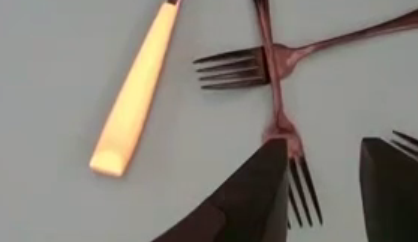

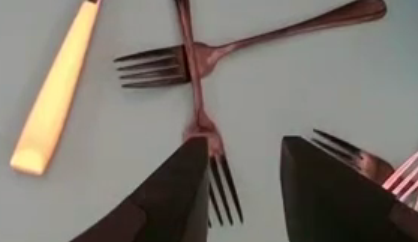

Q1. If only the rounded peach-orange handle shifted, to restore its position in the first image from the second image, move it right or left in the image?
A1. right

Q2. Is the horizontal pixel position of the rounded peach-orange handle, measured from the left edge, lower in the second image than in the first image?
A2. yes

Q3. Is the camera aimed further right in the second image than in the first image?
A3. yes

